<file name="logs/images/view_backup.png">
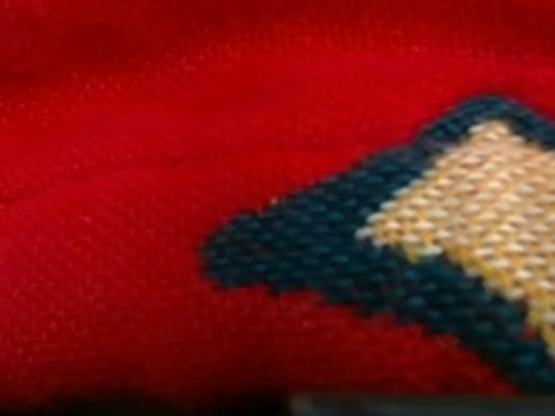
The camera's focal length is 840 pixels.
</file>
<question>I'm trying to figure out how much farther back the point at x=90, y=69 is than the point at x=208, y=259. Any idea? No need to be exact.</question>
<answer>2 cm</answer>
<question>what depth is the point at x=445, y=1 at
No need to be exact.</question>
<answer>9 cm</answer>
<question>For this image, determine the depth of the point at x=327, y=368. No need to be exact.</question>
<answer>7 cm</answer>
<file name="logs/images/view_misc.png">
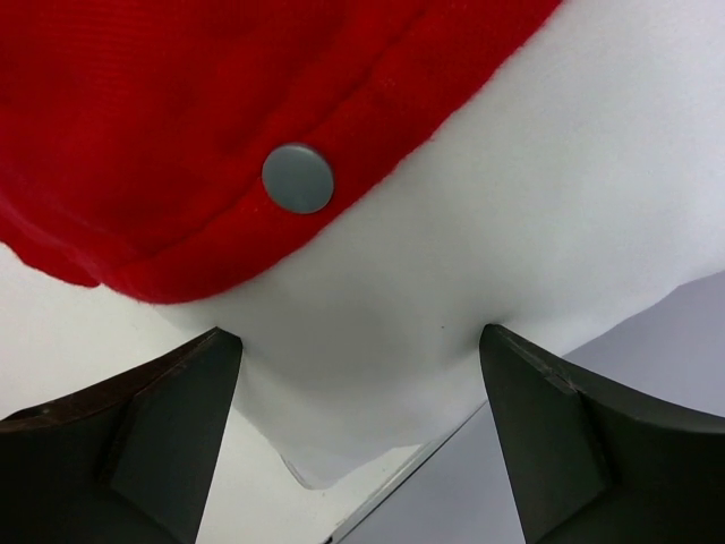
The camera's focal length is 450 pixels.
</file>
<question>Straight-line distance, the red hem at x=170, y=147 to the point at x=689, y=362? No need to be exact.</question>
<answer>33 cm</answer>
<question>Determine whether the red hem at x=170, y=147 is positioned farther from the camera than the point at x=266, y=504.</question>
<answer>No</answer>
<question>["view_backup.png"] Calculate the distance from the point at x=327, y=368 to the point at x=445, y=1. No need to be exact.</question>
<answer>4 cm</answer>
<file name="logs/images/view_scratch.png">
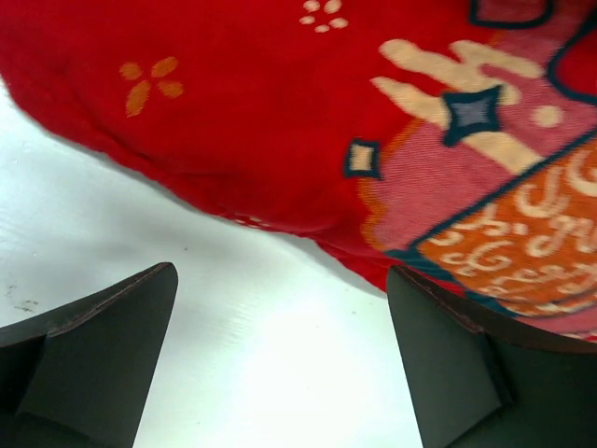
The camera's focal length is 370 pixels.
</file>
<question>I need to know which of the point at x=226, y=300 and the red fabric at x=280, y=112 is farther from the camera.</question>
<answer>The point at x=226, y=300</answer>
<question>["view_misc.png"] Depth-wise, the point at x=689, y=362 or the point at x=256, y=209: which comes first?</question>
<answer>The point at x=256, y=209</answer>
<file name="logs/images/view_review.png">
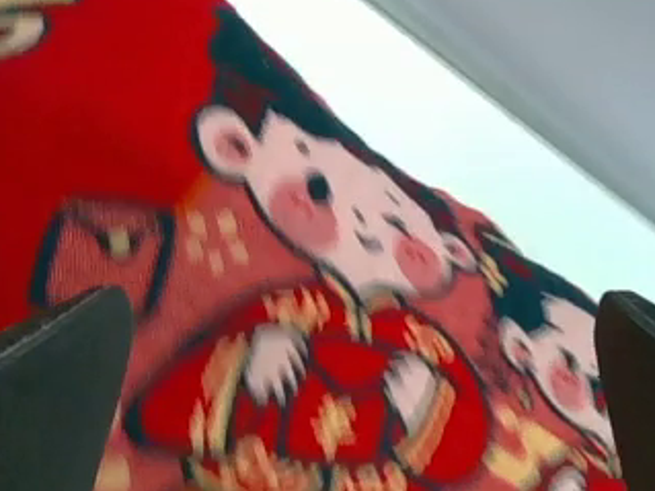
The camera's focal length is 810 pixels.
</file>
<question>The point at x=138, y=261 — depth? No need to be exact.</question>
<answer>28 cm</answer>
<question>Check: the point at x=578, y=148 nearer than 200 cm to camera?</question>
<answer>Yes</answer>
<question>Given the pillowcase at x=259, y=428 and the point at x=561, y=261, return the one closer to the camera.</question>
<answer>The pillowcase at x=259, y=428</answer>
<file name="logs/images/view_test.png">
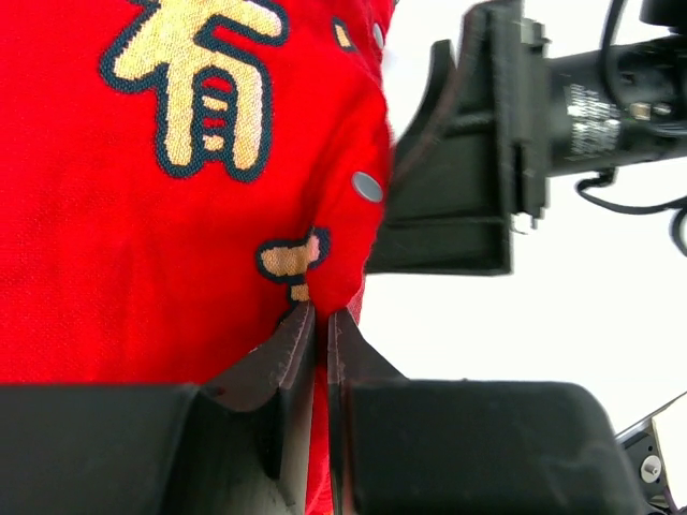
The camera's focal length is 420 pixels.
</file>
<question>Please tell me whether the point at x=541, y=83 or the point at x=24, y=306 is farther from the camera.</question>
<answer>The point at x=541, y=83</answer>
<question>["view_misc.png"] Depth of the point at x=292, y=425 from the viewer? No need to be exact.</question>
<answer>17 cm</answer>
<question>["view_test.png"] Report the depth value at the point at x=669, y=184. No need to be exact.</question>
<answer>45 cm</answer>
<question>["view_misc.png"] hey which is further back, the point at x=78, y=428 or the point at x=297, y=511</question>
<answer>The point at x=297, y=511</answer>
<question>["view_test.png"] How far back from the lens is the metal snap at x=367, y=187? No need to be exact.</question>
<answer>16 cm</answer>
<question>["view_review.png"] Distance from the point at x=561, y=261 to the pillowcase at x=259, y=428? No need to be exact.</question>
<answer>50 cm</answer>
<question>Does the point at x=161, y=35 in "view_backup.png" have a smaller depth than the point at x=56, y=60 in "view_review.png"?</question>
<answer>Yes</answer>
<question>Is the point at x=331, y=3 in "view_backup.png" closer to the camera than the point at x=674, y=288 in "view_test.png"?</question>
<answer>Yes</answer>
